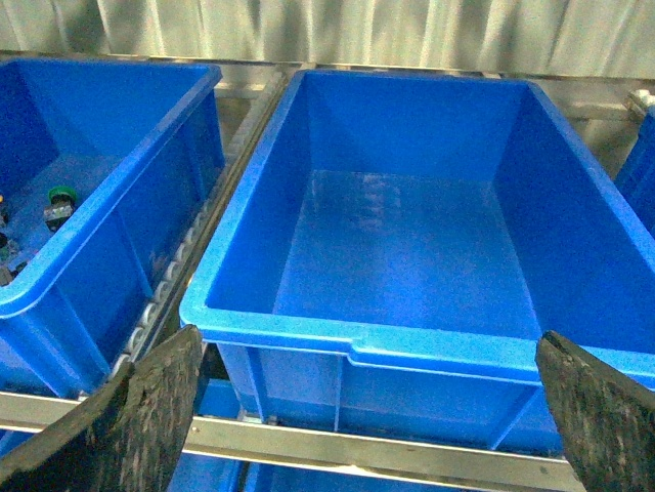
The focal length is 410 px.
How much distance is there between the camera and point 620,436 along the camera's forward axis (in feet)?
0.250

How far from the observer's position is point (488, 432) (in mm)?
345

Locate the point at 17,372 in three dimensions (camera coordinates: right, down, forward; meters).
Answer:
(-0.285, 0.111, 0.374)

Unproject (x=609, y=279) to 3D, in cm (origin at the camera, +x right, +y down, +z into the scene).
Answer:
(24.4, 2.3, 34.9)

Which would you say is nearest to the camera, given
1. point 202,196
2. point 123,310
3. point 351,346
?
point 351,346

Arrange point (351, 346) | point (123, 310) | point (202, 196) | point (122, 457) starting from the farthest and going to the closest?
point (202, 196)
point (123, 310)
point (351, 346)
point (122, 457)

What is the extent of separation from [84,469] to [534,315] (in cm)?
51.2

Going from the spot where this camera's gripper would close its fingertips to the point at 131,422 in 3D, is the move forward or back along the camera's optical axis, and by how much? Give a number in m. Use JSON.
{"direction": "back", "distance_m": 0.029}

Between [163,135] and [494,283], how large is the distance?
1.446 feet

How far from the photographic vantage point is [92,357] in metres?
0.379

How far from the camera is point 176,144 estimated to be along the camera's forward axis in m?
0.522

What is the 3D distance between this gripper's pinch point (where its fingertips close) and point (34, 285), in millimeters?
284

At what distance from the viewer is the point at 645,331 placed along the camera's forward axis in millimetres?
300

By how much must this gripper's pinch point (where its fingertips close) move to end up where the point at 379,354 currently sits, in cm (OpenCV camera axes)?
(2.2, 3.8, 13.9)

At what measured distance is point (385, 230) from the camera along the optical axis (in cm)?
60.4

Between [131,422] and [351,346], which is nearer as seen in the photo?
[131,422]

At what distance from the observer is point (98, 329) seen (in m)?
0.387

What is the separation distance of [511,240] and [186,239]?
456mm

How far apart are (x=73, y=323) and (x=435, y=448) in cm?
32.8

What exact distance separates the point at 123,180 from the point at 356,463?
331 mm

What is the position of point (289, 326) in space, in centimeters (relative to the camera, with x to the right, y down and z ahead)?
(-2.3, 4.6, 25.7)

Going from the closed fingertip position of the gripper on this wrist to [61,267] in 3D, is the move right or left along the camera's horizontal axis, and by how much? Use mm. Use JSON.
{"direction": "left", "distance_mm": 210}

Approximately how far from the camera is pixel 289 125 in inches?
21.59

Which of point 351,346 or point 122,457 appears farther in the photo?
point 351,346

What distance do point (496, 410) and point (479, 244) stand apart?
31.0cm

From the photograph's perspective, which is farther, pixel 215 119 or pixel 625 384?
pixel 215 119

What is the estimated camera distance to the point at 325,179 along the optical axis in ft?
2.332
